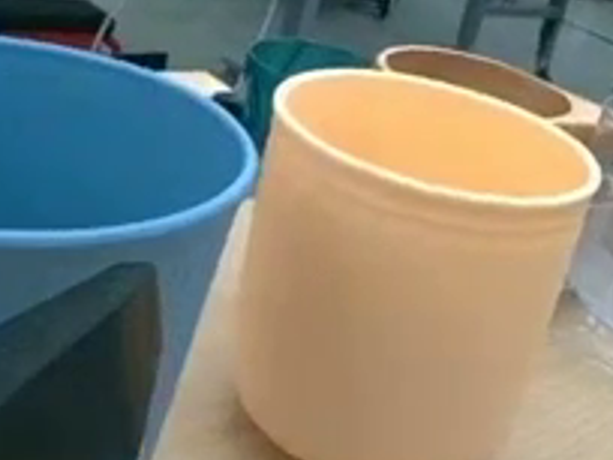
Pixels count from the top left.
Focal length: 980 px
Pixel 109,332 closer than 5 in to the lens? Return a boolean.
true
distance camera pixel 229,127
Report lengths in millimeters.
~175 mm
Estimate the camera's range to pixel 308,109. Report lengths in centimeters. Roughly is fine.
~26 cm
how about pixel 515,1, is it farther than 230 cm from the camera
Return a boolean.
true
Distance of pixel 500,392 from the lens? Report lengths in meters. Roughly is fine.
~0.25 m
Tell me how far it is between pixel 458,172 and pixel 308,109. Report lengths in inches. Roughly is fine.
~2 in
